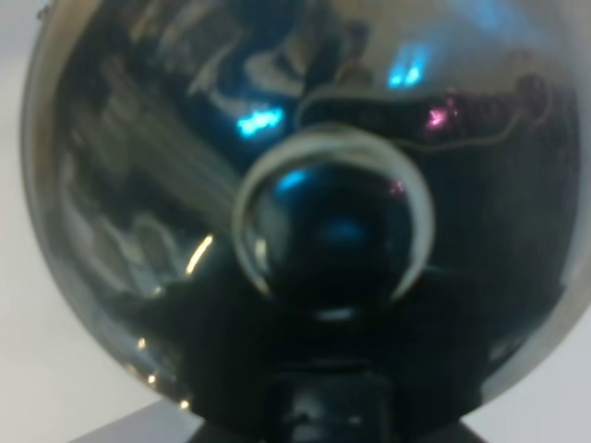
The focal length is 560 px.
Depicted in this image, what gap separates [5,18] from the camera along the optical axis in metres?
0.178

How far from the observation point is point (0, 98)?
197 millimetres
